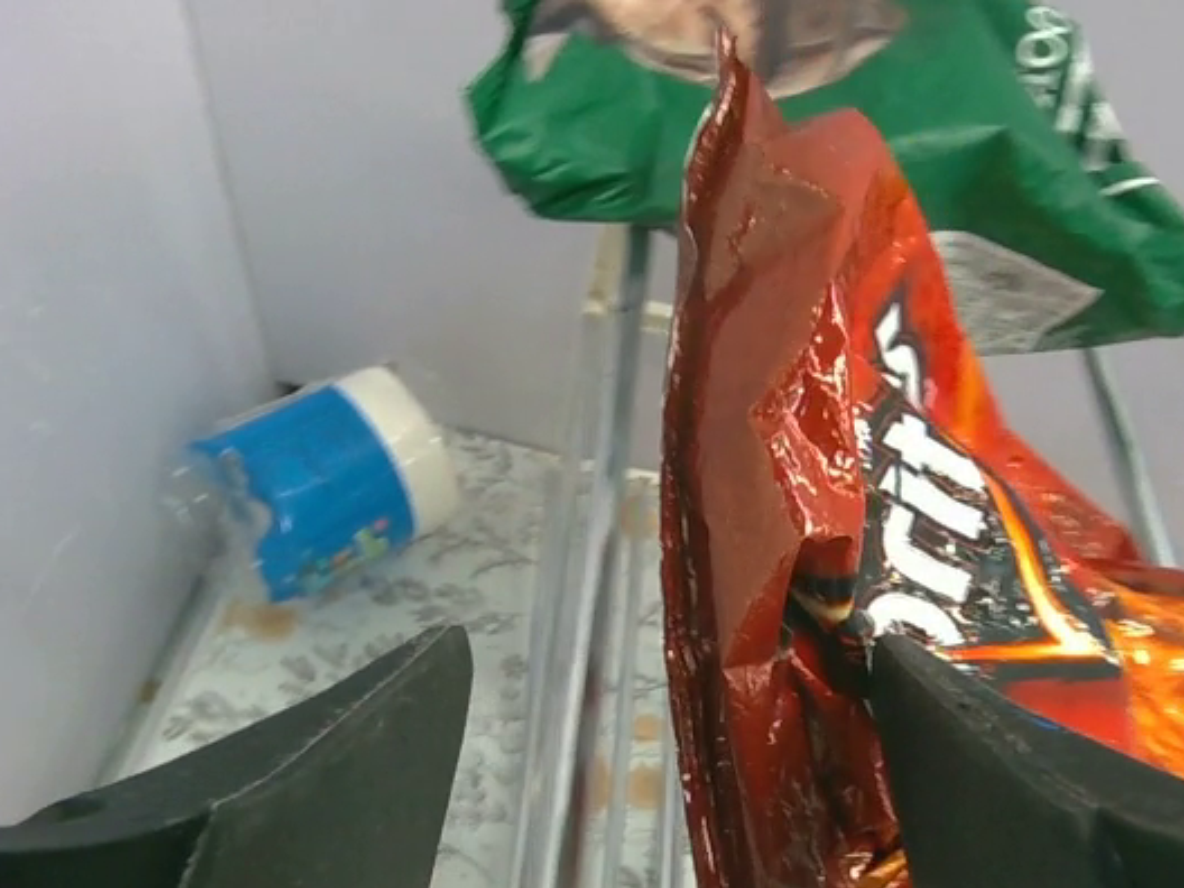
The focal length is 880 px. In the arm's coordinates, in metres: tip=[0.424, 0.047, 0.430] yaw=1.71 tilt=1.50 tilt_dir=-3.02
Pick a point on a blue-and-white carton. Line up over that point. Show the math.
Blue-and-white carton: at (324, 483)
Going straight down, the gripper lands at: (667, 652)
Gap right in the picture ≈ -0.138 m
Gap up in the picture ≈ 0.250 m
Picture right, in the arm's axes = (cos(yaw), sin(yaw)) = (cos(1.71), sin(1.71)) = (-0.139, 0.990)
Picture up, in the arm's axes = (-sin(yaw), cos(yaw)) = (-0.990, -0.139)
Move = gap right × picture right + gap up × picture up = -0.138 × (-0.139, 0.990) + 0.250 × (-0.990, -0.139) = (-0.228, -0.171) m
Goal = tip + move = (0.424, 0.047) + (-0.228, -0.171) = (0.196, -0.124) m
Length of the move = √((-0.228)² + (-0.171)²) = 0.285 m
Lined up to begin with (within 0.02 m)? 0.285 ≥ 0.02, so no
